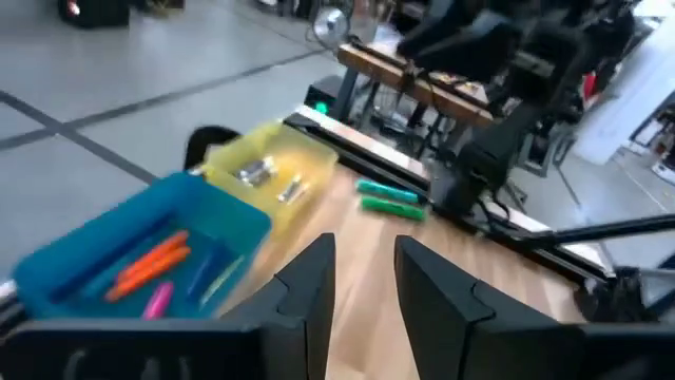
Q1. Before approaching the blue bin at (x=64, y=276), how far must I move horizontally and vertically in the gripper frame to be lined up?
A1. Left by 24.2 centimetres, then down by 10.7 centimetres.

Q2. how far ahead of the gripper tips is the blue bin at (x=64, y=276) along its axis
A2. 14.6 centimetres.

